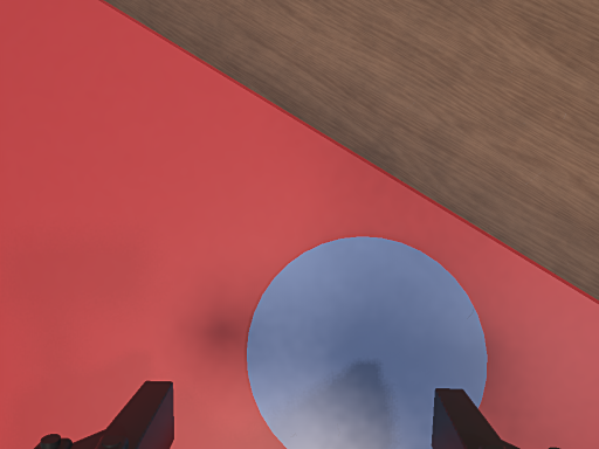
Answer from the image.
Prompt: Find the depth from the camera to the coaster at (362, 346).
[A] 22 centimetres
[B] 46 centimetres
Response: A

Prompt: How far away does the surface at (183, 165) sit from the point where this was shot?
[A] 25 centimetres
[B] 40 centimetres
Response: A

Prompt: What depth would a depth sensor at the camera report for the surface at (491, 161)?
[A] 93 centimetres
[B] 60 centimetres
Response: A

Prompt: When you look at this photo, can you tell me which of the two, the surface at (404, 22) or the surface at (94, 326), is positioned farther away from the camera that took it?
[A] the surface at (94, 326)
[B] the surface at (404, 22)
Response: B

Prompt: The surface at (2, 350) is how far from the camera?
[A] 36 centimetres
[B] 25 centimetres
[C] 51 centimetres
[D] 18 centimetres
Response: B

